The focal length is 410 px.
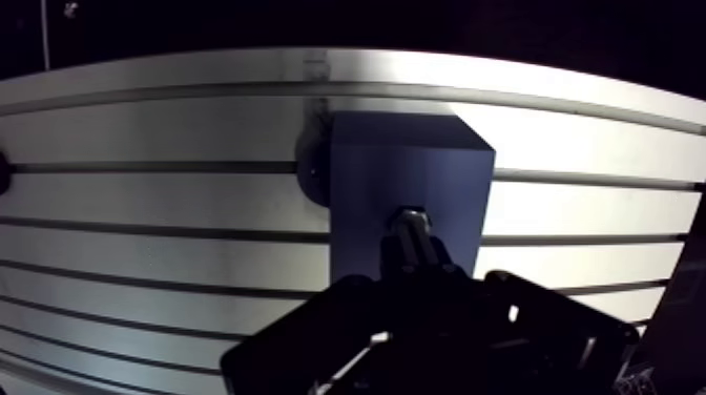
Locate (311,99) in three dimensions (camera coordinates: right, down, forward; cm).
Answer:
(-1.5, -6.0, 23.2)

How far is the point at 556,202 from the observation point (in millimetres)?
255

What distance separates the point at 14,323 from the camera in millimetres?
335

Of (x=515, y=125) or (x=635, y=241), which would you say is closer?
(x=515, y=125)

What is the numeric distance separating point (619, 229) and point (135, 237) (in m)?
0.38

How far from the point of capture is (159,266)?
0.29 metres

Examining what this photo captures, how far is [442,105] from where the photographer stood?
9.08 inches

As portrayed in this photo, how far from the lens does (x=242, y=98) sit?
23.2 centimetres

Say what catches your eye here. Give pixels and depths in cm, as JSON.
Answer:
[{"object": "blue block", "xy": [410, 168], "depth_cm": 17.4}]

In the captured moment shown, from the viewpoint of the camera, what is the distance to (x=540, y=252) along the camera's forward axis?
27.3 centimetres

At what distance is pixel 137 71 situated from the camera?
22.5 cm

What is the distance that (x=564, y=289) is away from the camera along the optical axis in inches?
11.45

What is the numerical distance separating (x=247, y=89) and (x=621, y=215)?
0.946ft

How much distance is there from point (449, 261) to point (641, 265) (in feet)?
0.85

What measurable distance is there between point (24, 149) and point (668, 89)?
0.50 meters

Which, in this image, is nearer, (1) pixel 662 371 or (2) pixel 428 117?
(2) pixel 428 117

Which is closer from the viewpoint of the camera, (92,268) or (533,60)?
(533,60)

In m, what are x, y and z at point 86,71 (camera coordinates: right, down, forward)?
(-0.170, -0.088, 0.224)
